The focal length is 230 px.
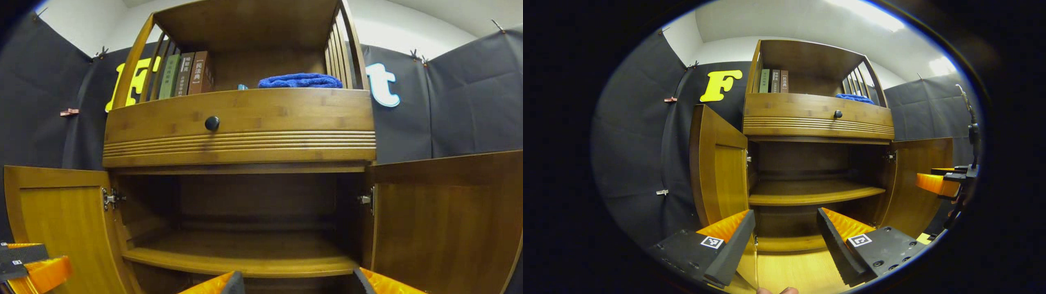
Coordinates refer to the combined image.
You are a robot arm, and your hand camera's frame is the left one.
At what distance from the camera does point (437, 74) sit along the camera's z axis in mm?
923

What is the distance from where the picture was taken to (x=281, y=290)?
668 mm

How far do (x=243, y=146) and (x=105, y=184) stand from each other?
1.008ft

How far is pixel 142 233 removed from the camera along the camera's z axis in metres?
0.493

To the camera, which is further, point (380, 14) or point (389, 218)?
point (380, 14)

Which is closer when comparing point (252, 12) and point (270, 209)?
point (252, 12)

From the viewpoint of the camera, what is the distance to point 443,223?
0.520 ft

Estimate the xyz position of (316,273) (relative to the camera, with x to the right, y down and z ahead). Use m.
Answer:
(0.097, 0.270, 0.343)

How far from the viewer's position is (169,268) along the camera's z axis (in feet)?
1.226

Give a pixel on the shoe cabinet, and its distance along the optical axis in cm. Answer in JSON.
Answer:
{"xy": [237, 125], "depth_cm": 36.7}

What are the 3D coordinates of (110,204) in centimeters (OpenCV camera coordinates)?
(-32.8, 12.3, 38.0)

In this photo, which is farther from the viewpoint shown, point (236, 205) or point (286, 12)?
point (236, 205)

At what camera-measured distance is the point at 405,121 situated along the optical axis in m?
0.946

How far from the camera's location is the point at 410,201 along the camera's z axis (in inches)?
8.90

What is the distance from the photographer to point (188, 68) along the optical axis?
25.30 inches

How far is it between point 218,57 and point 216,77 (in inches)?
4.04

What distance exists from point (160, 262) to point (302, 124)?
0.432 meters

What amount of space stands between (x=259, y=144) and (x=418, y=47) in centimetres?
144.6
